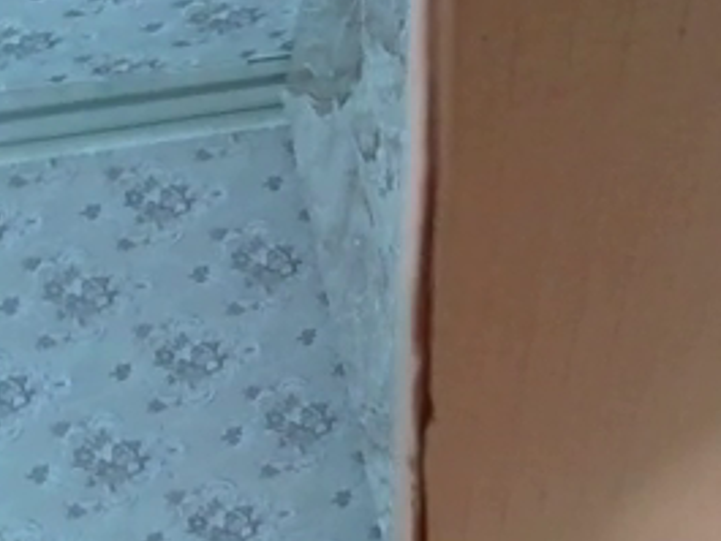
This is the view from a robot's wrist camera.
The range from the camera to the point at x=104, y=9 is 65.5 cm.
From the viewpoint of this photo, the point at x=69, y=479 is 69.7 cm away.
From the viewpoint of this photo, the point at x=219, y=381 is 72.8 cm away.
